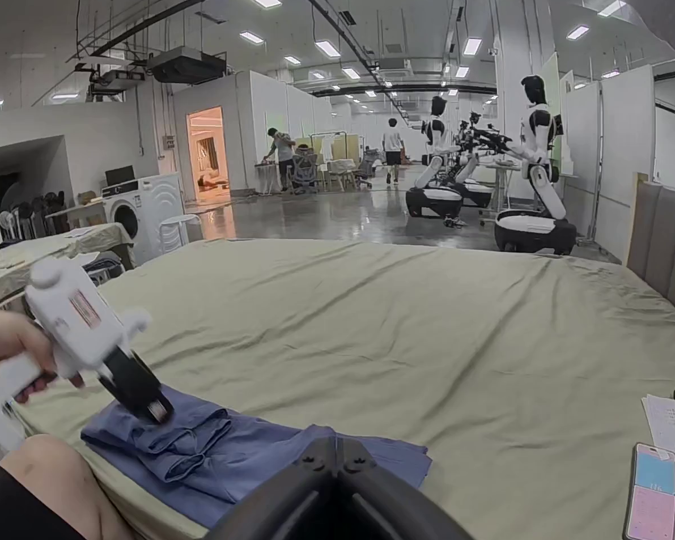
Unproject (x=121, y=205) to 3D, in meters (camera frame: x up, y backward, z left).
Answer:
(0.661, -2.579, 2.026)

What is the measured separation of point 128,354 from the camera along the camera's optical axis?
0.980 ft

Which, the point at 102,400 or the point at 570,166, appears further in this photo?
the point at 570,166

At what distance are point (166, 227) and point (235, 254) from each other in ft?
5.294

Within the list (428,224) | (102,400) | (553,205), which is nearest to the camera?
(102,400)

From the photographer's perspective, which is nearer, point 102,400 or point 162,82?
point 102,400

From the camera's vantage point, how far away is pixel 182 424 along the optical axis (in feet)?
1.110

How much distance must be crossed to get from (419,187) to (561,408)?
395.4 cm

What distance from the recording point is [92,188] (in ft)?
19.032

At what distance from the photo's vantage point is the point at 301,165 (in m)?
7.097

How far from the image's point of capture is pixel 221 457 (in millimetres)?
315

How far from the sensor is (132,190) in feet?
8.220

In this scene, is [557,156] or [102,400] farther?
[557,156]

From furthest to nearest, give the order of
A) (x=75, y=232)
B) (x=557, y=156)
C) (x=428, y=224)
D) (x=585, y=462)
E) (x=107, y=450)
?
(x=428, y=224)
(x=557, y=156)
(x=75, y=232)
(x=107, y=450)
(x=585, y=462)

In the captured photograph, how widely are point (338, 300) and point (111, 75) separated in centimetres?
809.5

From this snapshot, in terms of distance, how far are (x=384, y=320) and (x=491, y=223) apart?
12.131 ft

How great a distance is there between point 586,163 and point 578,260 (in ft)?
9.352

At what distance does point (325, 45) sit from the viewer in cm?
673.0

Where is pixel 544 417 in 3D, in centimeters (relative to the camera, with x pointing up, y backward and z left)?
(-20.4, -36.9, -30.2)

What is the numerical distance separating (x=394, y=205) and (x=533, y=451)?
5.057 meters

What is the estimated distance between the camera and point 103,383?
0.279 meters

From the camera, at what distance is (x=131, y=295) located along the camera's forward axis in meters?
0.889

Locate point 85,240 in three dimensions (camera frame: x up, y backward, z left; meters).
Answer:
(0.231, -1.635, 1.585)
